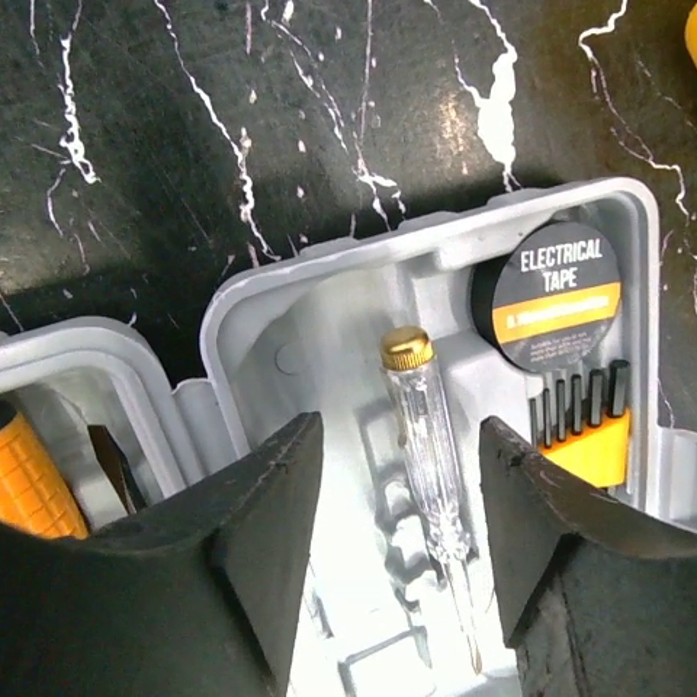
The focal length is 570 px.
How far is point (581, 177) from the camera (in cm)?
16.6
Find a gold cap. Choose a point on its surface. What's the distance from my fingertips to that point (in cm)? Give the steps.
Where the fingertips would meet: pixel (398, 427), depth ≈ 14.9 cm
Gold cap: pixel (405, 344), depth ≈ 14.0 cm
Ahead = object depth - fingertip depth = 14.0 - 14.9 = -0.9 cm
Right of the fingertips ≈ 0.2 cm
Down from the fingertips ≈ -2.2 cm
Total distance = √(ahead² + right² + down²) = √((-0.9)² + 0.2² + (-2.2)²) = 2.4 cm
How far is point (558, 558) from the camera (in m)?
0.074
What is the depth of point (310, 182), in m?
0.137
